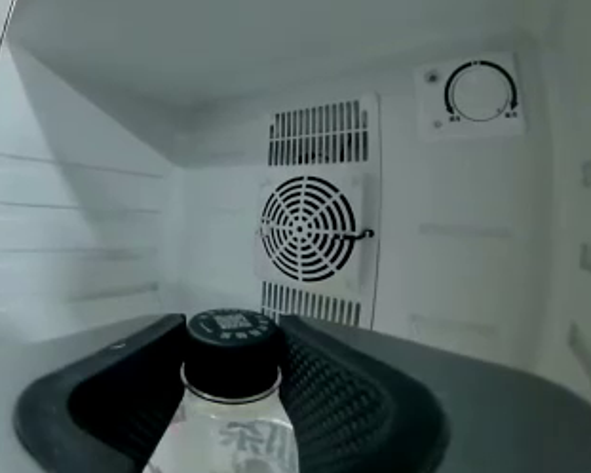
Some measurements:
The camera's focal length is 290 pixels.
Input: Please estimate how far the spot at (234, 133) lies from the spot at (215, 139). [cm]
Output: 2.7 cm
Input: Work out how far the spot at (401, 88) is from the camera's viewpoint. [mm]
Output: I'd estimate 188 mm.
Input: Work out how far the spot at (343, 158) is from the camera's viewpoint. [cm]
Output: The depth is 21.6 cm.
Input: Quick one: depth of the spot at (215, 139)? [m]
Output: Looks like 0.281 m.
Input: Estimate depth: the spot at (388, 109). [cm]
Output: The spot at (388, 109) sits about 19.5 cm away.
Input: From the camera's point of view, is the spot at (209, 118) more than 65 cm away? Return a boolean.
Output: False
